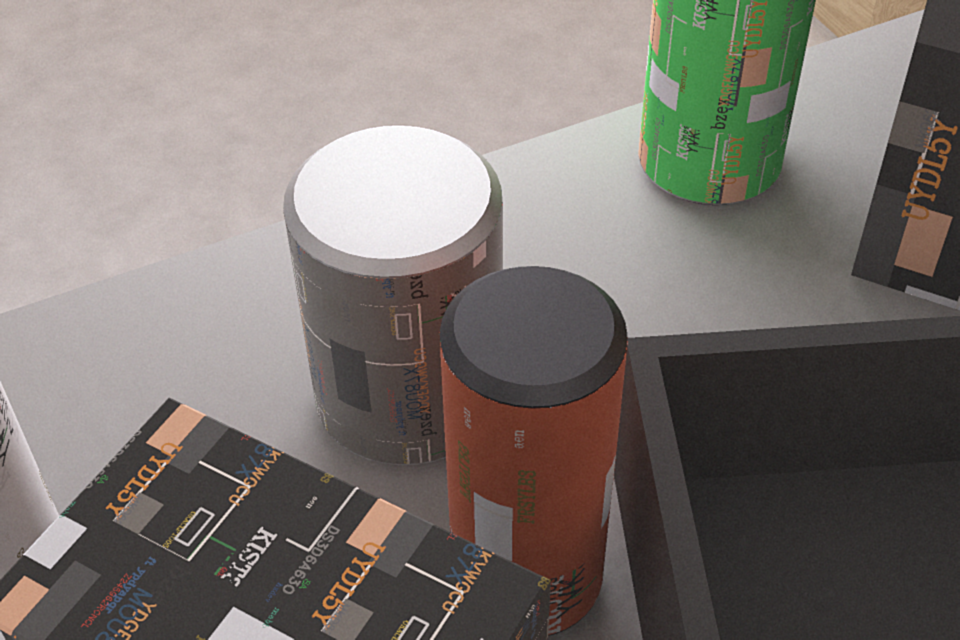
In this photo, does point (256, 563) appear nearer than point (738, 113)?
Yes

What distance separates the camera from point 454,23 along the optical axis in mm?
2264

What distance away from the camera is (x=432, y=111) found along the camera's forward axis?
2.107 meters

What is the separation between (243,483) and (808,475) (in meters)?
0.273

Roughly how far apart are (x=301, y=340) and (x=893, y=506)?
0.241 meters

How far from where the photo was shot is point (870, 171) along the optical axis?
615 millimetres

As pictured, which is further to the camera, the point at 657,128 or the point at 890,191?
the point at 657,128

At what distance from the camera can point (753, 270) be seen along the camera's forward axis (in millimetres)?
573

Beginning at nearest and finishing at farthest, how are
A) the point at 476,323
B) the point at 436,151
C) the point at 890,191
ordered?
the point at 476,323, the point at 436,151, the point at 890,191

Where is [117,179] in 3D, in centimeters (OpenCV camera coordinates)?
(-54.6, -21.2, 200.8)

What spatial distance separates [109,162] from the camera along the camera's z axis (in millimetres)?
2034

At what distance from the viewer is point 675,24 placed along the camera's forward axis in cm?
53.9

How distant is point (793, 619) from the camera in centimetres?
45.7

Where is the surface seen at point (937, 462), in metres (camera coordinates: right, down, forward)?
(0.172, 0.053, 0.500)

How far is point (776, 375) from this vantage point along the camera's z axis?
1.491 feet

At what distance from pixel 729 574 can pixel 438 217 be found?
16.2cm

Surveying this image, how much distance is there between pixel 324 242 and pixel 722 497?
6.96 inches
